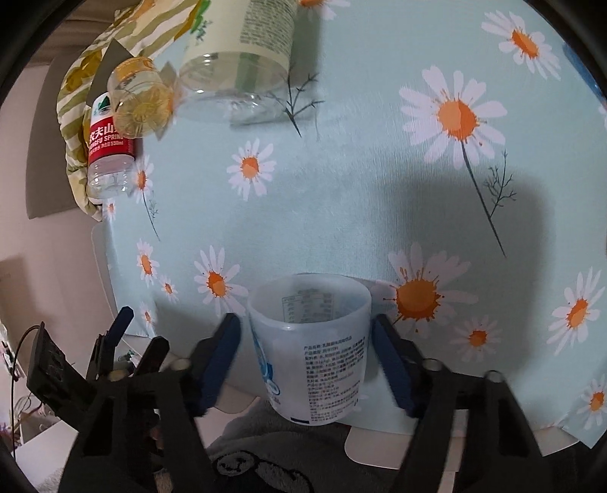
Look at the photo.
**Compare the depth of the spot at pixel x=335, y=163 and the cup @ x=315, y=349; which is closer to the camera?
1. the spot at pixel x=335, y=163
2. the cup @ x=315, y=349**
2

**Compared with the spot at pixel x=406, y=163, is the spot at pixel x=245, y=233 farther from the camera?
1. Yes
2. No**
1

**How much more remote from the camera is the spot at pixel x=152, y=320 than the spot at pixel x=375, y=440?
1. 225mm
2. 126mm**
2

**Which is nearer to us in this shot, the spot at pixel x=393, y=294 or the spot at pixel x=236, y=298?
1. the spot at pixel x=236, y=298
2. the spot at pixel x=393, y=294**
2

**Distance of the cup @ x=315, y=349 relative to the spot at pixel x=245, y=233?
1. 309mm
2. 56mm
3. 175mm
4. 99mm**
4

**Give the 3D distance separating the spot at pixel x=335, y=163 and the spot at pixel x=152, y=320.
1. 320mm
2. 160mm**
1

